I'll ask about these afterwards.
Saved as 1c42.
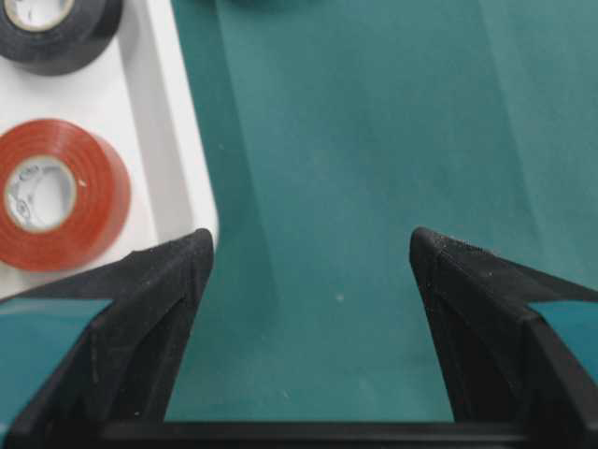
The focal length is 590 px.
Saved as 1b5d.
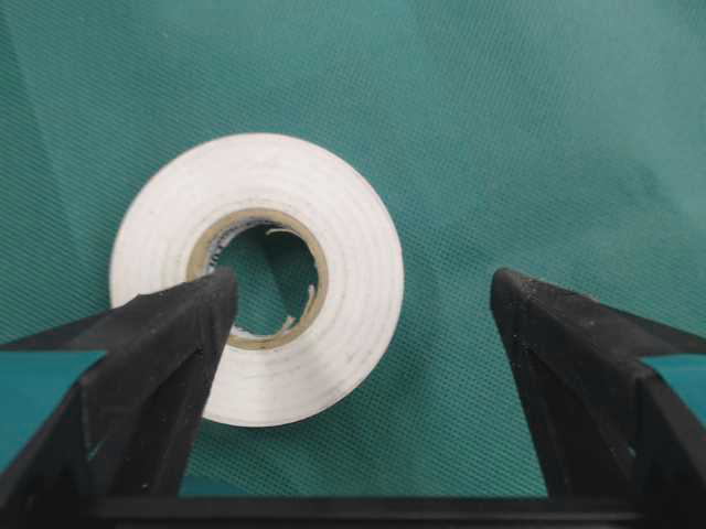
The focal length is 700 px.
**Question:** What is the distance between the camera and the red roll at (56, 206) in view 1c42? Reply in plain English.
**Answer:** 0.299 metres.

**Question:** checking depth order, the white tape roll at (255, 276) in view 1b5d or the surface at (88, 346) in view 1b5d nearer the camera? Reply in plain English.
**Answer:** The surface at (88, 346) in view 1b5d sits closer.

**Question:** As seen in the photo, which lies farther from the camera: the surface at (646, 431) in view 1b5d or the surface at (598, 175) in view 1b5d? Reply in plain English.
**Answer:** The surface at (598, 175) in view 1b5d is further away.

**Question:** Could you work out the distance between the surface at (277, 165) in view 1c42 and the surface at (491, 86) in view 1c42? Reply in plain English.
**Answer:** Estimated: 0.107 metres.

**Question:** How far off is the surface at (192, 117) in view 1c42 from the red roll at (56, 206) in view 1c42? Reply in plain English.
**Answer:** Estimated: 0.095 metres.

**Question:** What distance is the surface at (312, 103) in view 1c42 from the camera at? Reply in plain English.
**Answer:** 0.289 metres.

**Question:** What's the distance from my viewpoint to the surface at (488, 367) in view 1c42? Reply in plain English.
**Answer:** 0.131 metres, roughly.

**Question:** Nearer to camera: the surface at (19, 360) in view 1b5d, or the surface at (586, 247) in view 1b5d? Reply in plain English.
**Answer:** The surface at (19, 360) in view 1b5d is in front.

